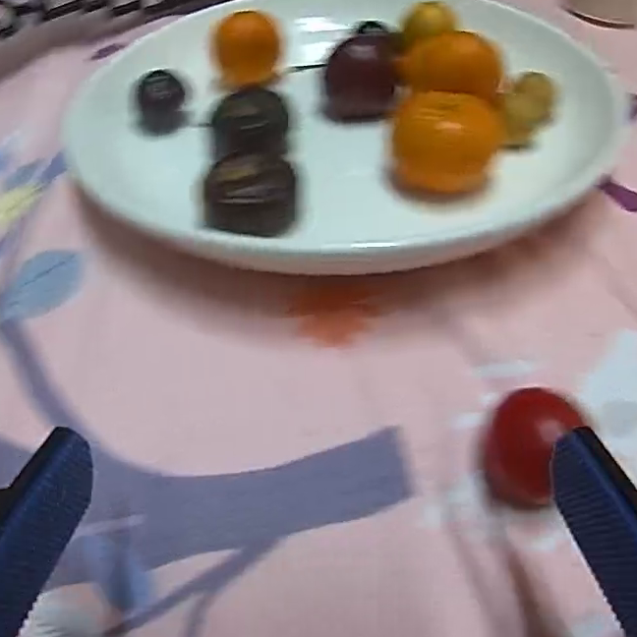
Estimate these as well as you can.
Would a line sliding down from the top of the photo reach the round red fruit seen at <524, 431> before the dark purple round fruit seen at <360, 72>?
no
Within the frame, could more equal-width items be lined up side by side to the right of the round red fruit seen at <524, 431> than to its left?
no
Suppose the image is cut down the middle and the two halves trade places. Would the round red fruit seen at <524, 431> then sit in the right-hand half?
no
